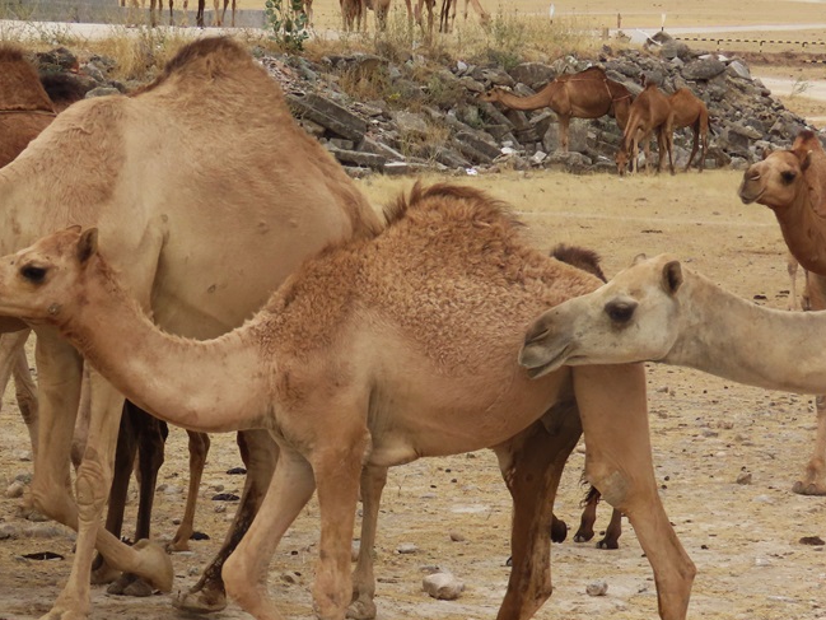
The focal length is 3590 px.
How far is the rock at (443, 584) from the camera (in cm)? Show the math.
Opposite edges: (422, 585), (464, 585)
Actual span ≈ 18.5 cm
Apparent span = 464 − 422 = 42 px
Distance from the camera = focal length × actual span / apparent span = 3590 × 18.5 / 42 = 1581.3 cm
